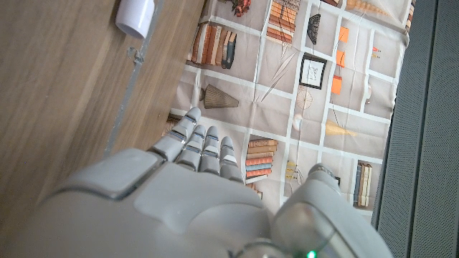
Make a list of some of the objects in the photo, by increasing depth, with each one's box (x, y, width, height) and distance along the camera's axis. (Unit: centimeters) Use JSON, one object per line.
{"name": "white plastic cylinder", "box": [115, 0, 39, 39], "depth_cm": 18.6}
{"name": "bookshelf print fabric", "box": [171, 0, 244, 220], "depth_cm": 58.8}
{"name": "grey perforated panel", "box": [373, 1, 62, 256], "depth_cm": 104.8}

